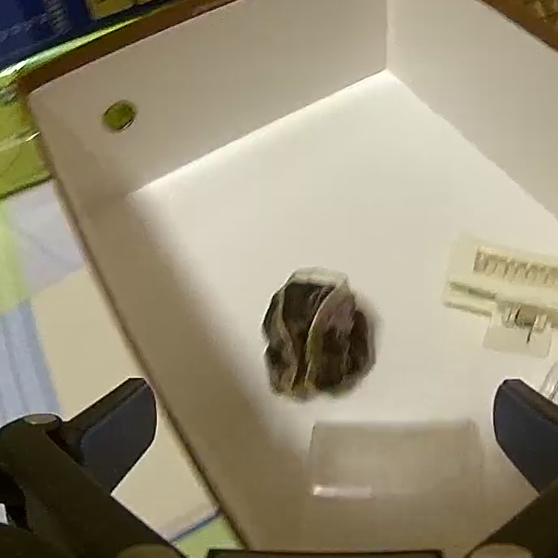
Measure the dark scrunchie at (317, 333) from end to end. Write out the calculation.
Physical span ≈ 5.8 cm
Edges: (312, 271), (323, 394)
Span in the image = √((323 − 312)² + (394 − 271)²) = 123 px
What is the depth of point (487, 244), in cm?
31.5
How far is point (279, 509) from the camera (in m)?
0.26
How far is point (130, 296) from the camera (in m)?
0.34
